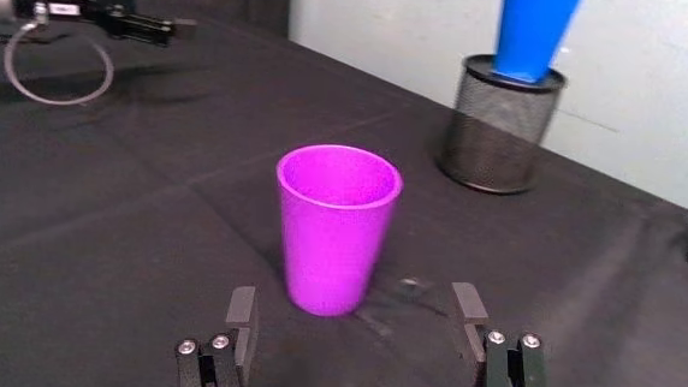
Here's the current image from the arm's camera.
how wide would u say the purple cup seen at (339, 190) is
Reply in plain English.
From the image, the width of the purple cup seen at (339, 190) is estimated at 5 cm.
How long do you think the purple cup seen at (339, 190) is? Reply in plain English.
From one end to the other, the purple cup seen at (339, 190) is roughly 10 cm.
Compare the depth of the purple cup seen at (339, 190) and the blue cup seen at (540, 4). Which is farther? Reply in plain English.
For the purple cup seen at (339, 190) versus the blue cup seen at (540, 4), the deeper object is the blue cup.
